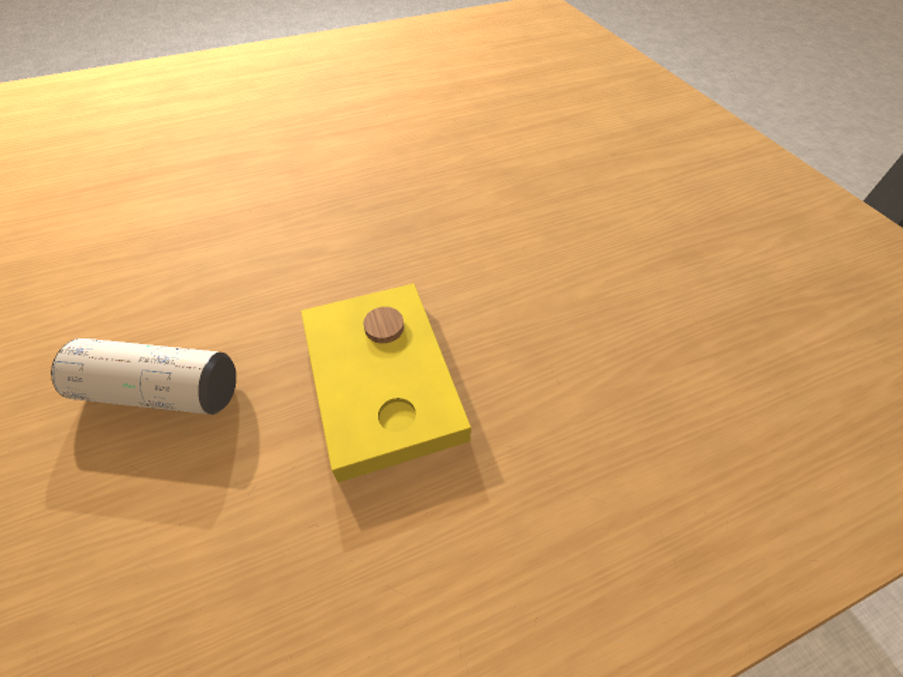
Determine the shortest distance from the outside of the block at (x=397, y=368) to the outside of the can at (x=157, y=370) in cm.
6.5 centimetres.
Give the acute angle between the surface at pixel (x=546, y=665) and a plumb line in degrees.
90 degrees.
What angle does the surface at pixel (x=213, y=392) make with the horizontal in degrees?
89 degrees.
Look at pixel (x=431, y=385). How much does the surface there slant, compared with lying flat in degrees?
0 degrees.
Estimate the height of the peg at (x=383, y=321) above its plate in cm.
0.9 centimetres.
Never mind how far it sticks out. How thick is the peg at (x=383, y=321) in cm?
3.6 centimetres.
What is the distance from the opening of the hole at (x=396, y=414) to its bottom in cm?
0.7 centimetres.
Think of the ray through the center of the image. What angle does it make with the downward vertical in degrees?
37 degrees.
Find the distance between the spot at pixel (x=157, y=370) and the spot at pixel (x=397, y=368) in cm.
19.2 centimetres.
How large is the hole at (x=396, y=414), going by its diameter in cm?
3.1 centimetres.
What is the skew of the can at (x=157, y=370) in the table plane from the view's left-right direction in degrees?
7 degrees.
